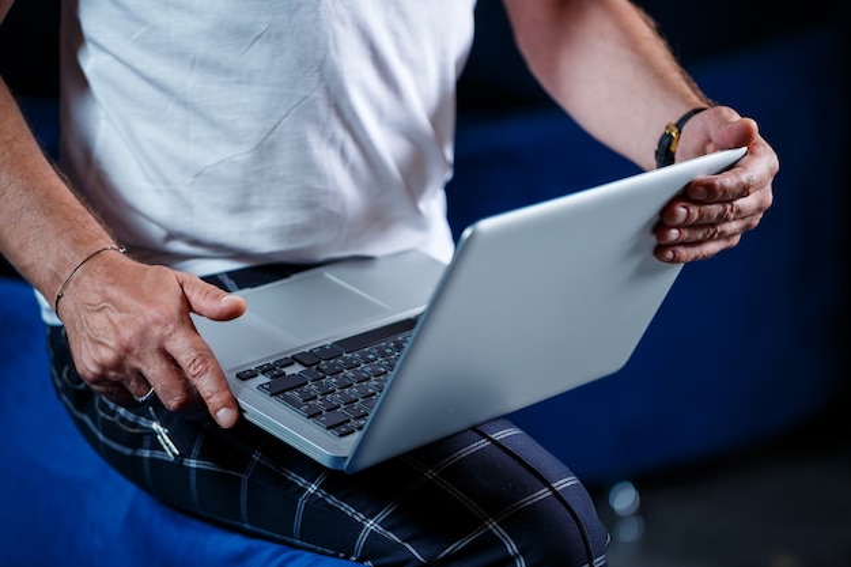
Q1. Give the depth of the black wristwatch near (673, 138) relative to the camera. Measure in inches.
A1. 62.0 inches

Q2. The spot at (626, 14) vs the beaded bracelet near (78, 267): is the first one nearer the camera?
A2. No

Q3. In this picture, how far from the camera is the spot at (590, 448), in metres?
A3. 2.336 metres

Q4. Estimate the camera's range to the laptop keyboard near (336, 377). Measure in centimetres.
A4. 136.3 centimetres

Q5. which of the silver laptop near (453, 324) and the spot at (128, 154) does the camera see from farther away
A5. The spot at (128, 154)

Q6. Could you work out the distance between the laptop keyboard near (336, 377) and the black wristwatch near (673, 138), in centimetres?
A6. 38.7 centimetres

